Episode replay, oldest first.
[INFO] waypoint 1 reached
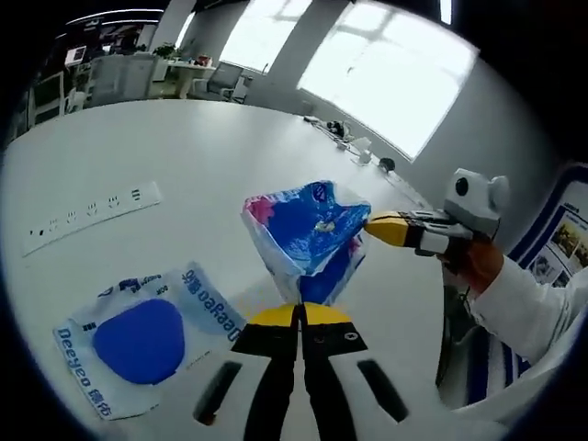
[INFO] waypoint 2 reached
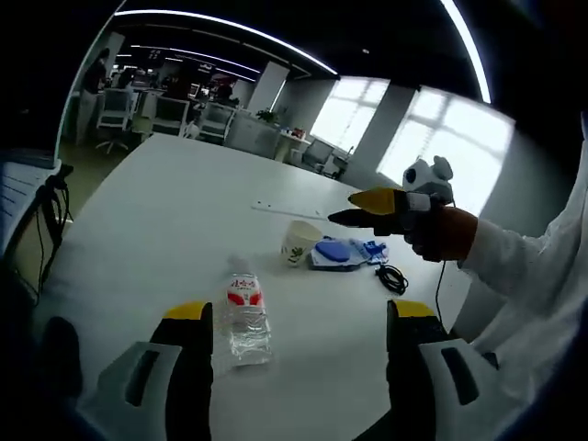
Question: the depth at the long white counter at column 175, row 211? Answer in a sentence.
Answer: It's about 14.5 in away.

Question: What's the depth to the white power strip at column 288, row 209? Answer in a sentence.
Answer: Its depth is about 24.9 in.

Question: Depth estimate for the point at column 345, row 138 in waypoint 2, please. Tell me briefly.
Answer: Depth: 140.7 in.

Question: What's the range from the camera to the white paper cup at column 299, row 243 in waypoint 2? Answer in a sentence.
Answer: It's 14.4 in away.

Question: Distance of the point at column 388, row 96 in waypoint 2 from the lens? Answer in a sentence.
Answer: Its depth is about 105.3 in.

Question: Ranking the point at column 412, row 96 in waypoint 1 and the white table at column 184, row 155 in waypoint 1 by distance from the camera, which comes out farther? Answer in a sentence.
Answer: The point at column 412, row 96 in waypoint 1 is more distant.

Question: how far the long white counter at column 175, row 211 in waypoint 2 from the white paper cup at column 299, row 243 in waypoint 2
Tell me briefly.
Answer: Around 11.2 in.

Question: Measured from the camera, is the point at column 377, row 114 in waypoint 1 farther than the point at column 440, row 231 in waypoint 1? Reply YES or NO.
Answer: YES

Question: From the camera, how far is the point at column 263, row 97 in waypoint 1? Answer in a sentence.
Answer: That's 98.0 in.

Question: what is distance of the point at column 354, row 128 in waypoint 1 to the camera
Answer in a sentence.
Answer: The camera is 77.1 in from the point at column 354, row 128 in waypoint 1.

